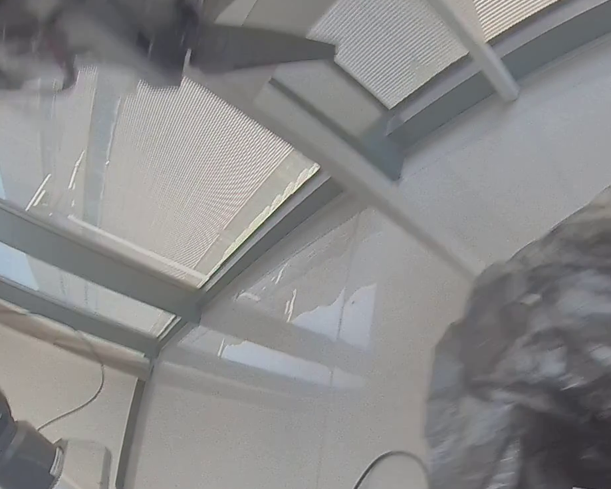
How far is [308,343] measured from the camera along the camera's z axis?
2.452 ft

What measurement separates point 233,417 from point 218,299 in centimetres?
77.8

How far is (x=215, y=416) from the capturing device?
1.09m

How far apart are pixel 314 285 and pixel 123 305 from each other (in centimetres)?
202.2

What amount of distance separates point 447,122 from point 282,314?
0.63 meters

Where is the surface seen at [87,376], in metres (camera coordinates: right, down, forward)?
(-1.900, 0.987, 2.651)

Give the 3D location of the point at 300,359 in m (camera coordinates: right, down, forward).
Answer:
(-0.017, 0.252, 0.747)

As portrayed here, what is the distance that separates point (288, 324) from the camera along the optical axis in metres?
0.88

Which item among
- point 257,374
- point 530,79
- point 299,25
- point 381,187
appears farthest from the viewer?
point 257,374

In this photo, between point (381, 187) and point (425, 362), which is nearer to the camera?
point (381, 187)

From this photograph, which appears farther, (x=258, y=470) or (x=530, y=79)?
(x=258, y=470)

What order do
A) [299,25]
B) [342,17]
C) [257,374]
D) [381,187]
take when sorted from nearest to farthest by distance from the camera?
[299,25], [381,187], [342,17], [257,374]

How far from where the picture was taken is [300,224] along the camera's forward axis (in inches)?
44.65

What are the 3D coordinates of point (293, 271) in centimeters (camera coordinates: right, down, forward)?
(-3.5, 7.6, 100.7)

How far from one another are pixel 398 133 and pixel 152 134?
0.74 m

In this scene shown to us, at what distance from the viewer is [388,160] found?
28.90 inches

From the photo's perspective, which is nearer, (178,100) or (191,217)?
(178,100)

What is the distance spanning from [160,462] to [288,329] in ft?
4.44

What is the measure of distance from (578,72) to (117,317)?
3.00 metres

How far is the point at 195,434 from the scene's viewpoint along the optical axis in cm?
120.9

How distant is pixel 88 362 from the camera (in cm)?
270.1

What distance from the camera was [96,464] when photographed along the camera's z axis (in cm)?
34.5

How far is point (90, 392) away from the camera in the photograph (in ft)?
8.59
